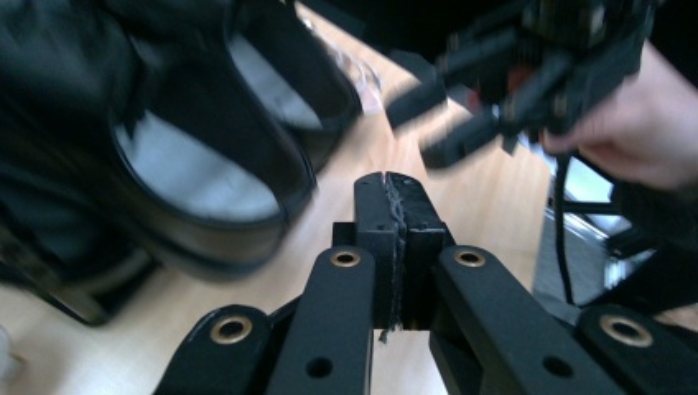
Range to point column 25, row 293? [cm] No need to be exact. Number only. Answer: 28
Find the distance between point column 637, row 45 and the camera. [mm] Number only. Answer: 176
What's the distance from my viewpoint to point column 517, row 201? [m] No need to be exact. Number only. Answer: 0.51
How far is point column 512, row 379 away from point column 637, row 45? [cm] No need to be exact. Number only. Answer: 20
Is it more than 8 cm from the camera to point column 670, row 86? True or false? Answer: true
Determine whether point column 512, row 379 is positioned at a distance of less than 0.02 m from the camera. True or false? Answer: false
